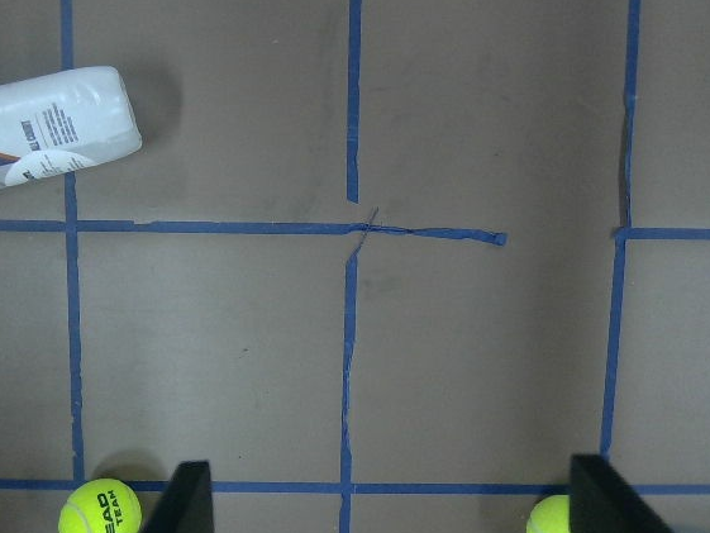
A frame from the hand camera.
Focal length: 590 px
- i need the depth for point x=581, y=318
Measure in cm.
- About 52.5 centimeters.
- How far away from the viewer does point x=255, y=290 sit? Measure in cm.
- I'd say 51.3 centimeters.
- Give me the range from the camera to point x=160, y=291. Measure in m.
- Point x=160, y=291 sits about 0.511 meters away.
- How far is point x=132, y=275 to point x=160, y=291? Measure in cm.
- Somewhere around 2.8 centimeters.
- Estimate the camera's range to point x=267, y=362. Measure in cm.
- Roughly 52.0 centimeters from the viewpoint.
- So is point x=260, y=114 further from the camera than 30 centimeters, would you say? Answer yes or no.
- yes
